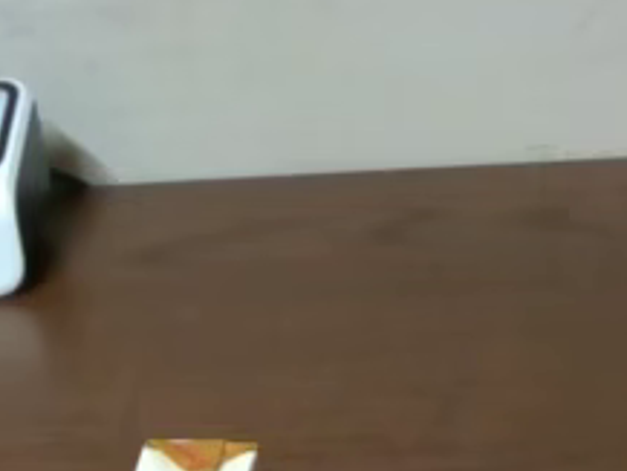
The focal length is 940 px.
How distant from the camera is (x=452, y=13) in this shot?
57.4 cm

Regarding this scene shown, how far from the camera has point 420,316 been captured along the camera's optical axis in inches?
17.98

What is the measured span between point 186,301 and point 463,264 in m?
0.147

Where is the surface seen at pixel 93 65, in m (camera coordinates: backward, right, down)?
(-0.596, -0.138, -0.106)

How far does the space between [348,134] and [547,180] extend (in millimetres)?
128

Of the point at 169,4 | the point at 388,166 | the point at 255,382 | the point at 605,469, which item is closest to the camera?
the point at 605,469

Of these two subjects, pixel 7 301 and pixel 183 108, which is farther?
pixel 183 108

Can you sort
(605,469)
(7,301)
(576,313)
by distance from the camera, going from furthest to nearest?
1. (7,301)
2. (576,313)
3. (605,469)

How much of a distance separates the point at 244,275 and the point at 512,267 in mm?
142

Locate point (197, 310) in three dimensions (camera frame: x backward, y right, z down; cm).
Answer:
(-47.7, -5.9, 3.9)

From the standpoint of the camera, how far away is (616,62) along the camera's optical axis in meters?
0.582

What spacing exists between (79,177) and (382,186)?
0.204 m

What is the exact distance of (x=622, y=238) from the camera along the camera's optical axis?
514mm

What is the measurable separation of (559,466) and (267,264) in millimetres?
213

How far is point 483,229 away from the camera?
1.758 feet

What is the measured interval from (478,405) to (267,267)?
0.163 metres

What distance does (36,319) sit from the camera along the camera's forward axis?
480 mm

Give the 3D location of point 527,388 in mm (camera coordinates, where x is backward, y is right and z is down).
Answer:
(-398, 91, 66)

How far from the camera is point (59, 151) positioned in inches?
24.57

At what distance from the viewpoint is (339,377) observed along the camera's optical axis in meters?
0.415

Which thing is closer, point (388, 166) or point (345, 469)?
point (345, 469)

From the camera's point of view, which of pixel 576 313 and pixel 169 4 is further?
pixel 169 4

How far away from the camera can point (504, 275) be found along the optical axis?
19.15 inches
